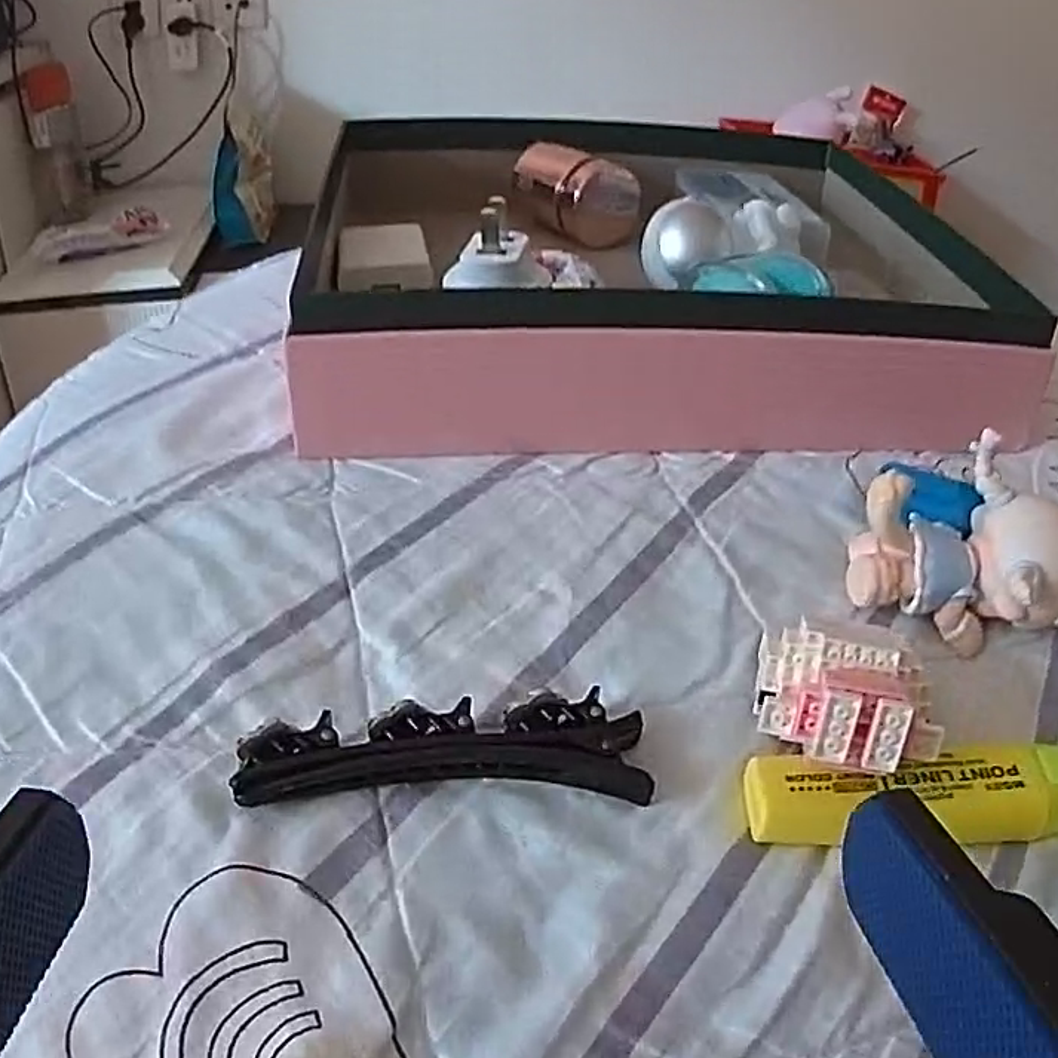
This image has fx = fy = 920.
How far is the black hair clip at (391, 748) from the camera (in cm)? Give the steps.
Physical size: about 9.1 cm
Edges: (236, 750), (637, 746)
Size in pixels = sqrt((637 - 236)^2 + (750 - 746)^2) = 401 px
Depth = focal length * physical size / size in pixels = 920 * 9.1 / 401 = 20.9 cm
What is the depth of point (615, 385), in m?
0.295
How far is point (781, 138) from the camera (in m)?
0.464
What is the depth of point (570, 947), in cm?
16.7
